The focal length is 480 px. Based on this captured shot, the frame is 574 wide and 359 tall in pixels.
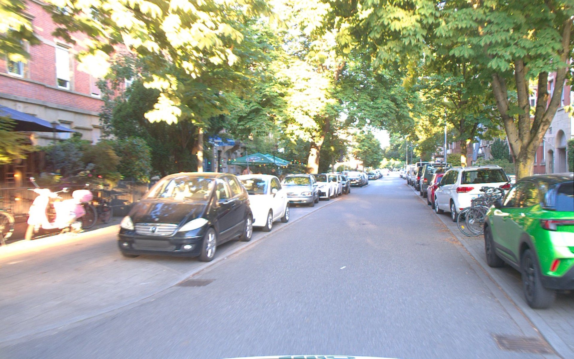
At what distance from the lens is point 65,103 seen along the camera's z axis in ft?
77.5

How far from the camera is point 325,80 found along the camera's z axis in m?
30.5

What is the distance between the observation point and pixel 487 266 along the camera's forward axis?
26.4ft

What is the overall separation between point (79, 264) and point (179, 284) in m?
2.33

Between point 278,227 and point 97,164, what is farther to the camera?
point 97,164

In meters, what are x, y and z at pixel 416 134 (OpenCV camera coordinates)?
(14.54, -4.64, 56.08)

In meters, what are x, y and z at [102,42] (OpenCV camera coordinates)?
(-2.91, -1.96, 7.41)

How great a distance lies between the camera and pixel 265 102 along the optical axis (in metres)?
32.0

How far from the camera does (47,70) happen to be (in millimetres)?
22521

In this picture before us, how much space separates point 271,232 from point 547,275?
26.5 ft

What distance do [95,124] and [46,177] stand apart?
570 inches

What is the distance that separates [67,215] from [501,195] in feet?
31.5

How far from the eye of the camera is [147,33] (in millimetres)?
6714

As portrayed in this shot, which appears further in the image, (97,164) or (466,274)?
(97,164)

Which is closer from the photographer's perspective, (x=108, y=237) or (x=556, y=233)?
(x=556, y=233)

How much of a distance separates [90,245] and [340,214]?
901 centimetres

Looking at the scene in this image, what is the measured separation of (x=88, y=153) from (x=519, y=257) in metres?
12.3

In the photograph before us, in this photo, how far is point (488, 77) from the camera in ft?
37.6

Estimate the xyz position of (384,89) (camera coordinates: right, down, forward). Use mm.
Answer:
(6184, -5503, 32220)

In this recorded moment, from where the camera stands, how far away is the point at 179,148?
21.3 m

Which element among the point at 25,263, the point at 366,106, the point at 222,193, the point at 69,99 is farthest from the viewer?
the point at 366,106

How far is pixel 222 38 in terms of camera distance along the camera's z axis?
7.12m

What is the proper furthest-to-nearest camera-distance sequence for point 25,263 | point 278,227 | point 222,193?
point 278,227 > point 222,193 > point 25,263
